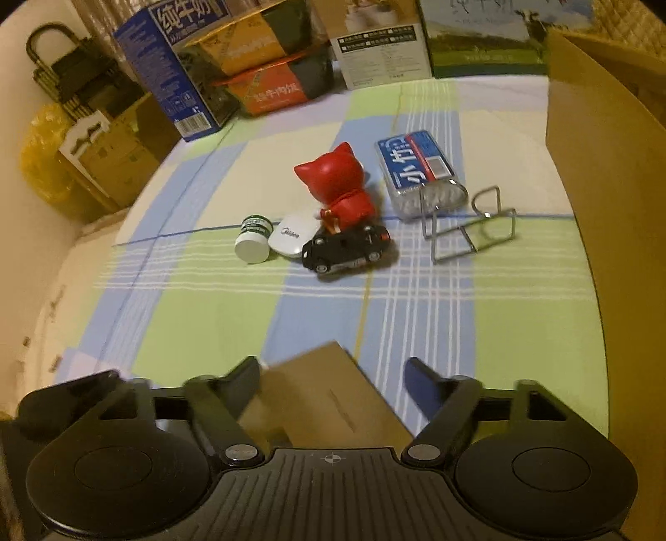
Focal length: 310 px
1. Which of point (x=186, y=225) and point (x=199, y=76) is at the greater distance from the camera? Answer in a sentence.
I'd go with point (x=199, y=76).
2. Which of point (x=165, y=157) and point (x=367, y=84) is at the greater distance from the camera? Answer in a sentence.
I'd go with point (x=165, y=157).
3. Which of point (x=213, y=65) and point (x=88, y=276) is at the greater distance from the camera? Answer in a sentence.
I'd go with point (x=88, y=276).
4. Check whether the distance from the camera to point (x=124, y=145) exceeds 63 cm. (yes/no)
Yes
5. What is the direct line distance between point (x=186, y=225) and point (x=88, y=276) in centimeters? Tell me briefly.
Just about 95.8 cm.
